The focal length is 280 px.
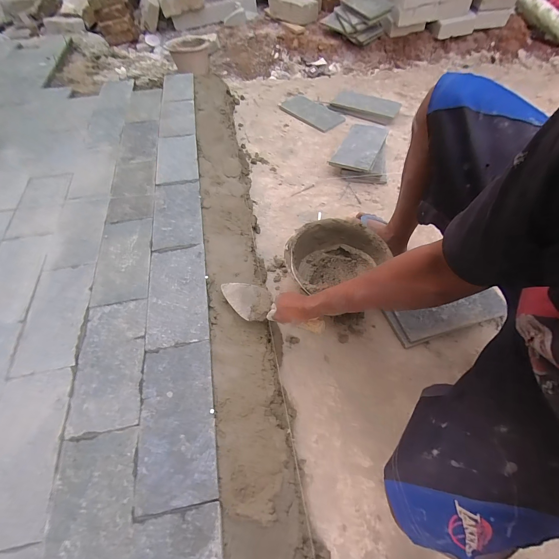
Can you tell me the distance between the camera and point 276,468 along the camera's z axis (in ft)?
1.78

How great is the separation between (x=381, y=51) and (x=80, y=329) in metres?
2.15

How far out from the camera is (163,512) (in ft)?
1.64

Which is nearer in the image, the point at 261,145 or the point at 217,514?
the point at 217,514

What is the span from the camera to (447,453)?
0.33 meters

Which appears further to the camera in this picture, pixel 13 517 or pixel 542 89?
pixel 542 89

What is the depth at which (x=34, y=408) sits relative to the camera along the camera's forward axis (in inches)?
23.67

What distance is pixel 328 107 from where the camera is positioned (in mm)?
1420

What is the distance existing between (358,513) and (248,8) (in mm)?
2858

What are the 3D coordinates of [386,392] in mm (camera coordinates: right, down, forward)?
(253, 265, 665)

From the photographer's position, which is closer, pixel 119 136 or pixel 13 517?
pixel 13 517

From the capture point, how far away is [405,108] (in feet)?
4.65

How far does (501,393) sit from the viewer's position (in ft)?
1.21

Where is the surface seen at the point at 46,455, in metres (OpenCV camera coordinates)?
(-0.460, 0.346, 0.556)

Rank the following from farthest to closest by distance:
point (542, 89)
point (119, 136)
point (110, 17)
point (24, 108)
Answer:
point (110, 17) > point (542, 89) > point (24, 108) > point (119, 136)

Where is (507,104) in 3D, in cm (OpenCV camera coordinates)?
(34.4, -26.5, 42.7)

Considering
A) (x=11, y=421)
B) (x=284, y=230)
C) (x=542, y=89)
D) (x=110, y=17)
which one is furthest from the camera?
(x=110, y=17)

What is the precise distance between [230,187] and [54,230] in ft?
1.86

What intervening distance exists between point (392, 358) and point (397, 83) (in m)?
1.58

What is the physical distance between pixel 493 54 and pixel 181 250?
2.15 meters

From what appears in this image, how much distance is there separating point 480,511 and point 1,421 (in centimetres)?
84.4

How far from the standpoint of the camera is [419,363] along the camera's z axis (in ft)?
2.31

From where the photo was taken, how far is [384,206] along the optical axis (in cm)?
101.9
